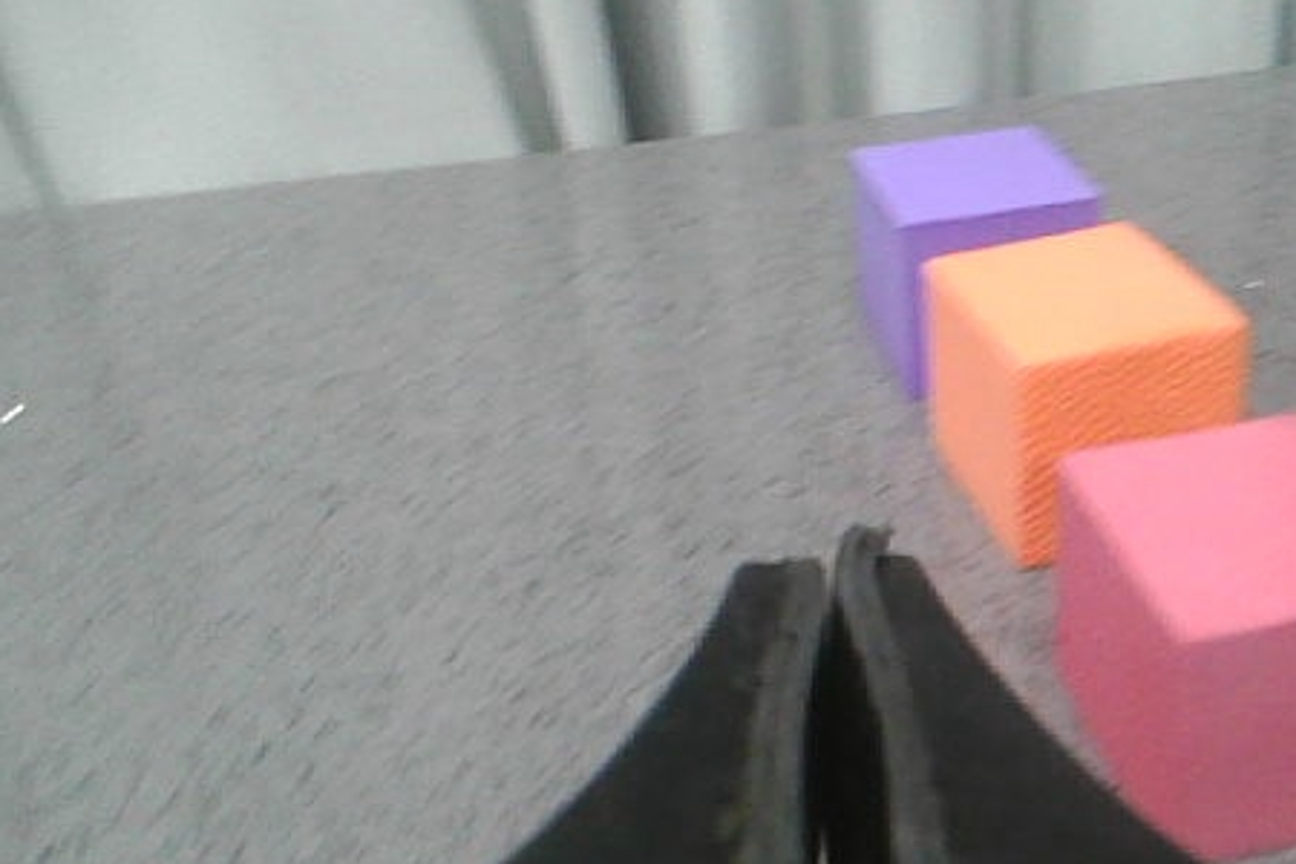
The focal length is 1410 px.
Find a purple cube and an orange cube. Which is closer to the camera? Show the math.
Purple cube: at (977, 188), depth ≈ 41.4 cm
Orange cube: at (1087, 338), depth ≈ 33.3 cm
Depths: 33.3 < 41.4
Closer to the camera: orange cube
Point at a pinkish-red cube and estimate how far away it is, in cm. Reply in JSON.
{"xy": [1265, 617], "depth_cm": 24.5}
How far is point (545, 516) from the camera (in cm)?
38.5
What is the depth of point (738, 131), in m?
0.647
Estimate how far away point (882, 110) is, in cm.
65.3
